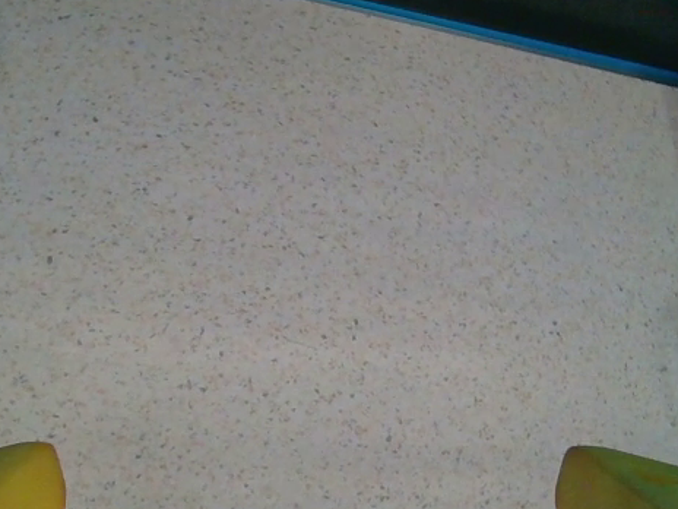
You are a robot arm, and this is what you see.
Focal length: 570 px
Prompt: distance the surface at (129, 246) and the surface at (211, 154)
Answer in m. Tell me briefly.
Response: Just about 0.090 m.

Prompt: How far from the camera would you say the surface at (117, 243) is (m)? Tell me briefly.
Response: It's roughly 0.370 m from the lens.

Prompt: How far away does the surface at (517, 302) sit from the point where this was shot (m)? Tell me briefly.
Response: Roughly 0.460 m.

